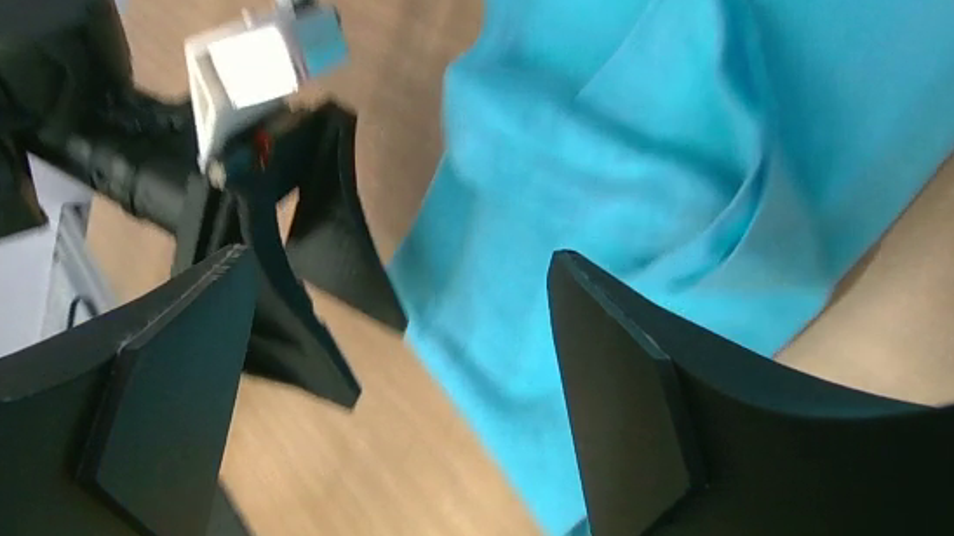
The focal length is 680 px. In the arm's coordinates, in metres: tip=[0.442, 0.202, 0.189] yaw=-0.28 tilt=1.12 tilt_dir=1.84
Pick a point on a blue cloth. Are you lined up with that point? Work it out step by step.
Blue cloth: at (704, 98)
Spot straight below the gripper: (692, 233)
Offset right in the image ≈ 0.000 m
Offset up in the image ≈ 0.050 m
Image right, in the arm's axes = (cos(yaw), sin(yaw)) = (cos(-0.28), sin(-0.28)) = (0.961, -0.276)
Image up, in the arm's axes = (-sin(yaw), cos(yaw)) = (0.276, 0.961)
Move = offset right × image right + offset up × image up = 0.000 × (0.961, -0.276) + 0.050 × (0.276, 0.961) = (0.014, 0.048) m
Goal = tip + move = (0.442, 0.202) + (0.014, 0.048) = (0.456, 0.250) m
Length of the move = √(0.014² + 0.048²) = 0.050 m
Lined up (within 0.02 m)? 0.050 ≥ 0.02, so no
